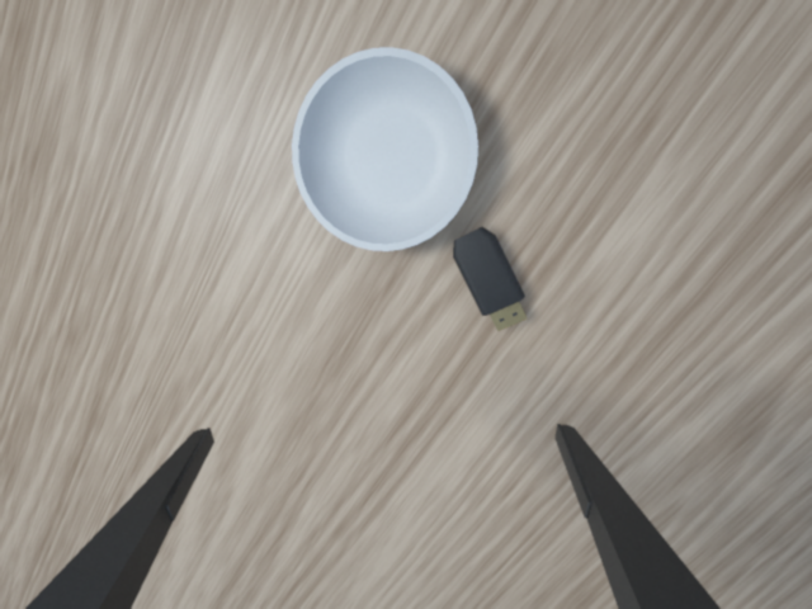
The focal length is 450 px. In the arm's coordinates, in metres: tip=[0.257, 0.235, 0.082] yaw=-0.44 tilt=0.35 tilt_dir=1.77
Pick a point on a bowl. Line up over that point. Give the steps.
Bowl: at (385, 149)
Where the gripper would land: (440, 330)
Offset right in the image ≈ -0.023 m
Offset up in the image ≈ 0.083 m
Image right, in the arm's axes = (cos(yaw), sin(yaw)) = (cos(-0.44), sin(-0.44)) = (0.905, -0.426)
Image up, in the arm's axes = (-sin(yaw), cos(yaw)) = (0.426, 0.905)
Move = offset right × image right + offset up × image up = -0.023 × (0.905, -0.426) + 0.083 × (0.426, 0.905) = (0.015, 0.085) m
Target = tip + move = (0.257, 0.235) + (0.015, 0.085) = (0.272, 0.320) m
Distance to move = √(0.015² + 0.085²) = 0.086 m
Already lined up (within 0.02 m)? 0.086 ≥ 0.02, so no
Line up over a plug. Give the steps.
Plug: at (490, 277)
Where the gripper would land: (440, 330)
Offset right in the image ≈ 0.023 m
Offset up in the image ≈ 0.028 m
Image right, in the arm's axes = (cos(yaw), sin(yaw)) = (cos(-0.44), sin(-0.44)) = (0.905, -0.426)
Image up, in the arm's axes = (-sin(yaw), cos(yaw)) = (0.426, 0.905)
Move = offset right × image right + offset up × image up = 0.023 × (0.905, -0.426) + 0.028 × (0.426, 0.905) = (0.033, 0.016) m
Target = tip + move = (0.257, 0.235) + (0.033, 0.016) = (0.290, 0.251) m
Distance to move = √(0.033² + 0.016²) = 0.037 m
Already lined up (within 0.02 m)? 0.037 ≥ 0.02, so no
